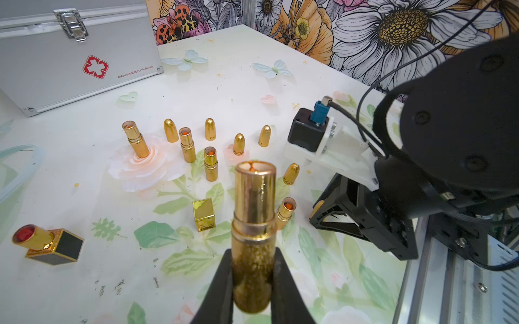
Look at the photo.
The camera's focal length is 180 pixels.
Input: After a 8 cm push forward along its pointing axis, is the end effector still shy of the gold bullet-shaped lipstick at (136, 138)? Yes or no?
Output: Yes.
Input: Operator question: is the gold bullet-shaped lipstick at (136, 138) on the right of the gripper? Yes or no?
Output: No.
